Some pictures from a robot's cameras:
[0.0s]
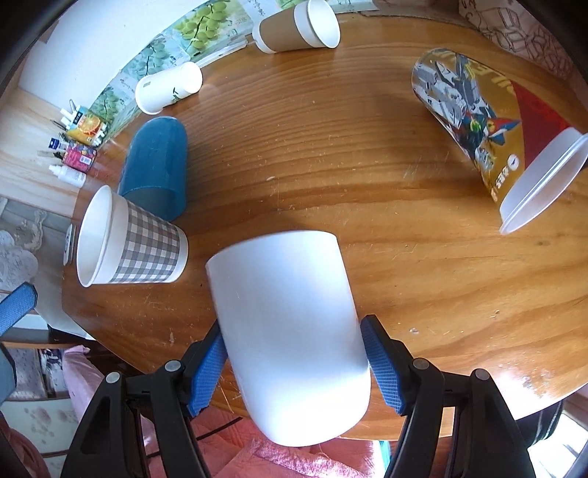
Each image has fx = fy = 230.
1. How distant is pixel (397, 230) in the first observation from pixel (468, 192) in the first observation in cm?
5.9 cm
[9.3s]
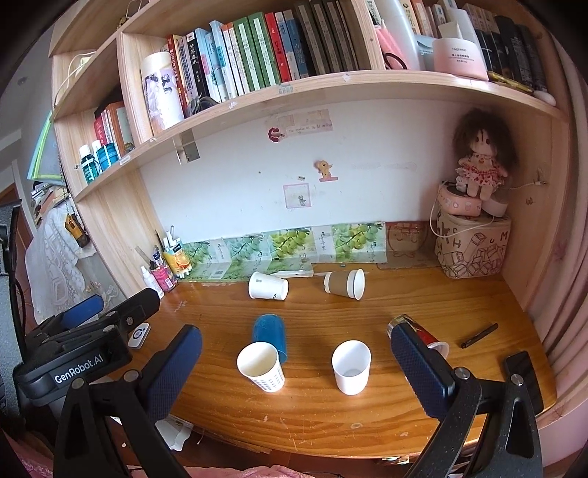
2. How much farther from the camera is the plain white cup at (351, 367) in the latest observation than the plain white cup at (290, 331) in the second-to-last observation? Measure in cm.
25.1 cm
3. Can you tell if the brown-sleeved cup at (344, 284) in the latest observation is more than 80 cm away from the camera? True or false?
false
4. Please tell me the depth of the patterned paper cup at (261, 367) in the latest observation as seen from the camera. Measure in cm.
38.4 cm
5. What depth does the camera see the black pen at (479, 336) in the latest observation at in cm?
33.0 cm
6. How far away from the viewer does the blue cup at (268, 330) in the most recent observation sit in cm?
42.7 cm
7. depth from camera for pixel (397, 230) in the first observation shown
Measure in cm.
12.5 cm
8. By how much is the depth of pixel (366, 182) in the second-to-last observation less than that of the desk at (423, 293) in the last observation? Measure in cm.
34.7 cm
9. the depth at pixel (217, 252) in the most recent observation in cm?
78.0 cm
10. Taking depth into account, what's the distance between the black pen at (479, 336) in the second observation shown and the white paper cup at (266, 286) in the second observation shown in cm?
50.5 cm
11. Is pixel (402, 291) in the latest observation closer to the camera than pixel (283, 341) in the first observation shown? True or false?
false
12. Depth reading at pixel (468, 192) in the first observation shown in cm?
11.2 cm
